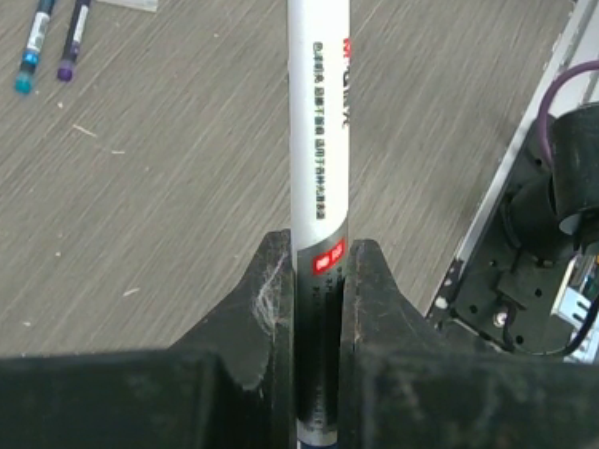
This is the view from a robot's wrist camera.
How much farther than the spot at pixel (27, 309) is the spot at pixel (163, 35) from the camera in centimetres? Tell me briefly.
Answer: It's 7.4 cm deeper.
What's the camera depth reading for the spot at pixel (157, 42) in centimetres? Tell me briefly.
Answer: It's 45.5 cm away.
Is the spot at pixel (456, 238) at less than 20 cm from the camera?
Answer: no
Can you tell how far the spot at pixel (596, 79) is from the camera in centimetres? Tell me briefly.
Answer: Maybe 55.0 cm.
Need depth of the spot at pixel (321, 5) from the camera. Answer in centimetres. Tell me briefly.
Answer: Approximately 9.4 cm.
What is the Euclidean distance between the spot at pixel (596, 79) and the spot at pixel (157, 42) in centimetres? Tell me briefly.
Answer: Close to 38.7 cm.
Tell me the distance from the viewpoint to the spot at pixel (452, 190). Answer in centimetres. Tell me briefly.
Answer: 47.9 cm.
